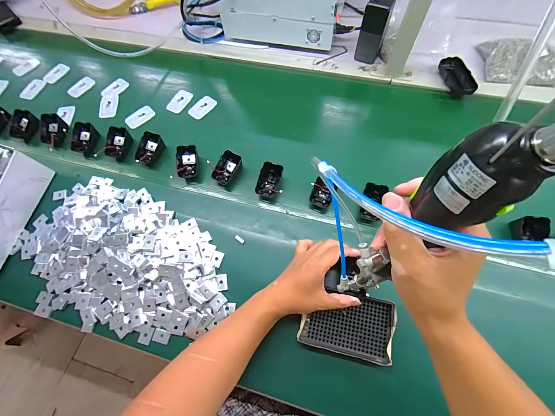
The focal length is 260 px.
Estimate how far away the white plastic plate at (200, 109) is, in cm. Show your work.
Opposite edges: (192, 117), (213, 98)
True span: about 6.9 cm
Apparent span = sqrt((213 - 192)^2 + (117 - 98)^2) = 28 px
Depth = focal length * true span / apparent span = 260 * 6.9 / 28 = 64.1 cm
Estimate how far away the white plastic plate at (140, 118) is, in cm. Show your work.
Opposite edges: (127, 125), (152, 109)
True span: about 7.5 cm
Apparent span = sqrt((152 - 127)^2 + (125 - 109)^2) = 30 px
Depth = focal length * true span / apparent span = 260 * 7.5 / 30 = 65.0 cm
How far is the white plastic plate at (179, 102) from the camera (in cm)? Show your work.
Opposite edges: (188, 91), (171, 112)
True span: about 6.7 cm
Apparent span = sqrt((188 - 171)^2 + (112 - 91)^2) = 27 px
Depth = focal length * true span / apparent span = 260 * 6.7 / 27 = 64.5 cm
